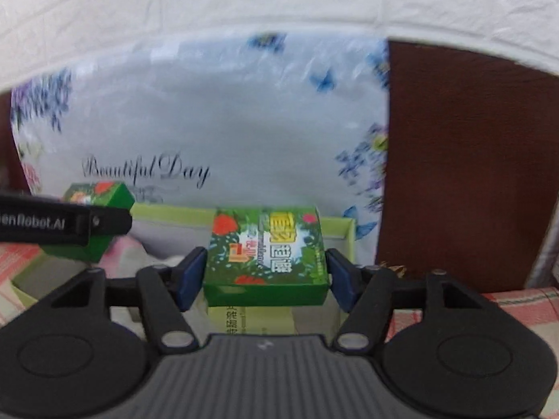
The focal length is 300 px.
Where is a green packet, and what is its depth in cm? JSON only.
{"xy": [264, 253], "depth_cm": 12.9}
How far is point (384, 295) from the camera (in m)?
0.07
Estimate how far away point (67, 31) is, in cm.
27.8
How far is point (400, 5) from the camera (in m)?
0.20
